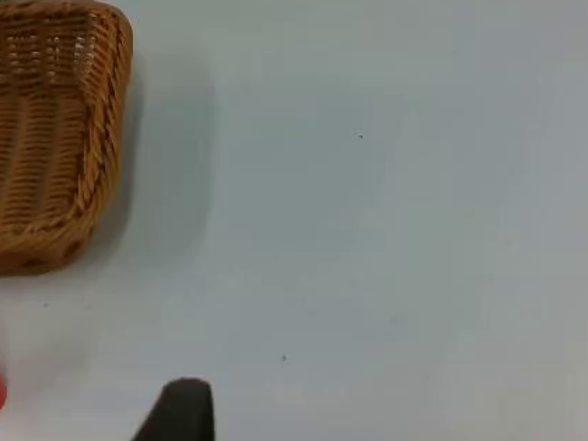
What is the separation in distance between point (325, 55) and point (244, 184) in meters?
0.137

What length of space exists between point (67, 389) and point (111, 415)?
28 mm

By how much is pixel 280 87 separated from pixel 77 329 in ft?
0.740

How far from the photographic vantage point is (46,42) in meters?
0.547

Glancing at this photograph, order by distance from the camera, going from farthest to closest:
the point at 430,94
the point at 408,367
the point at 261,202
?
the point at 430,94
the point at 261,202
the point at 408,367

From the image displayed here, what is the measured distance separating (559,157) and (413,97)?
0.102m

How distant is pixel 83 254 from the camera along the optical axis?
0.492m

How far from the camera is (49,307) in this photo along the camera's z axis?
472 mm

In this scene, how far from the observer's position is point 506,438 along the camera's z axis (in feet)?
1.389

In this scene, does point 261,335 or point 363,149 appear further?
point 363,149

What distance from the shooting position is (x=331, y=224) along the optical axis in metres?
0.510

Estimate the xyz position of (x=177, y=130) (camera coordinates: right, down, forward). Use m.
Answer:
(-0.078, -0.060, 0.562)

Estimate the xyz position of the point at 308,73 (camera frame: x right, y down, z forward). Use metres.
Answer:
(0.010, -0.103, 0.598)

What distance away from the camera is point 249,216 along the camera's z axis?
514 millimetres

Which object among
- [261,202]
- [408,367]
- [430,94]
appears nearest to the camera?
[408,367]

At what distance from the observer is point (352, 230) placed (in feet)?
1.661

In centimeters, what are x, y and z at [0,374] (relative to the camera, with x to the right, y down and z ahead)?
(-15.4, 8.1, 44.5)

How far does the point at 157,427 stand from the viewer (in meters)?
0.100

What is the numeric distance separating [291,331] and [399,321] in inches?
2.31

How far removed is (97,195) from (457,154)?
232 mm

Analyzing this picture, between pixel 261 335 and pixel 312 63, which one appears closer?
pixel 261 335

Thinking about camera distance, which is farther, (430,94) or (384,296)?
(430,94)

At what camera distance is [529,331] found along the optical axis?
46.2 cm
